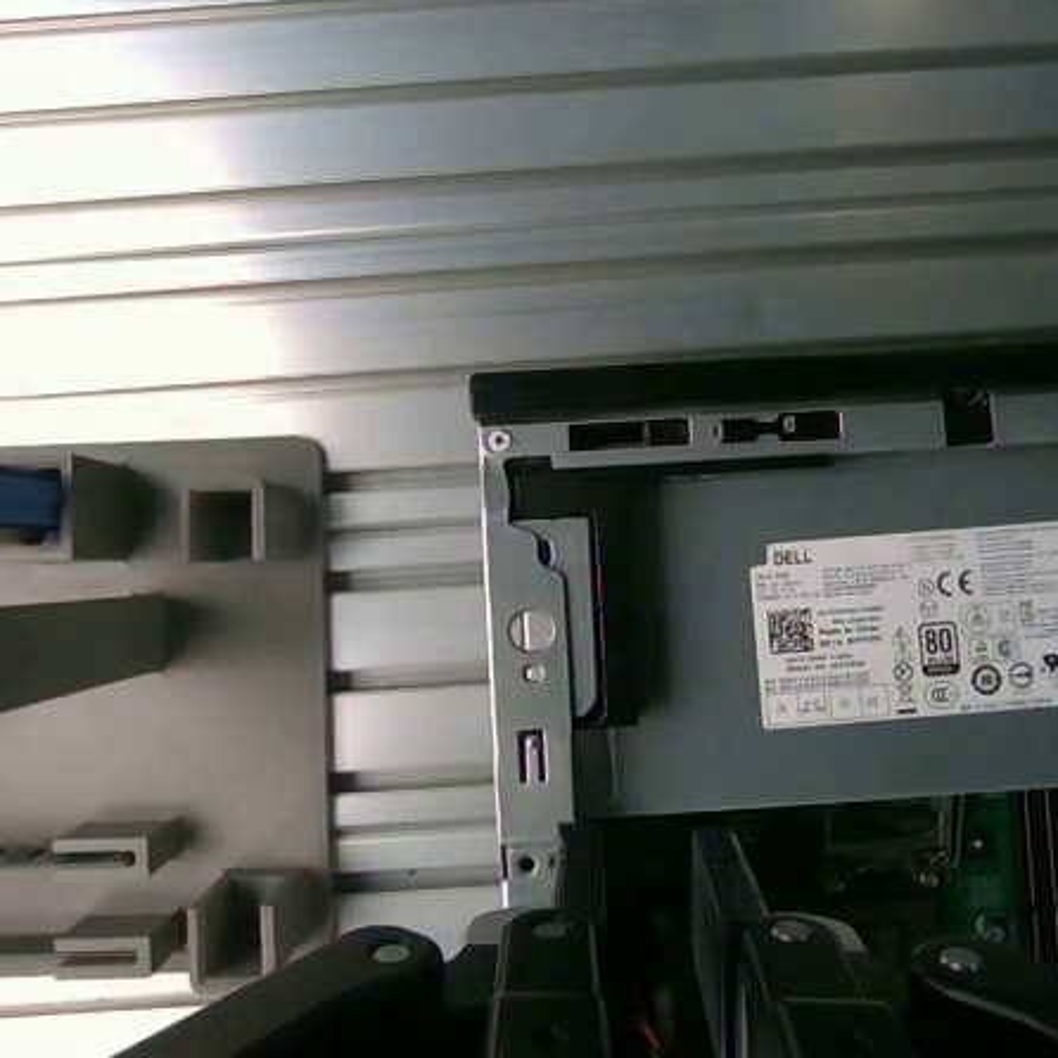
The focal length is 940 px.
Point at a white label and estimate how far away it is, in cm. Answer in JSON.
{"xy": [957, 620], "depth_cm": 21.6}
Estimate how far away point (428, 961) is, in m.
0.10
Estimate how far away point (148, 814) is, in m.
0.36
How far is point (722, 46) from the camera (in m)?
0.38
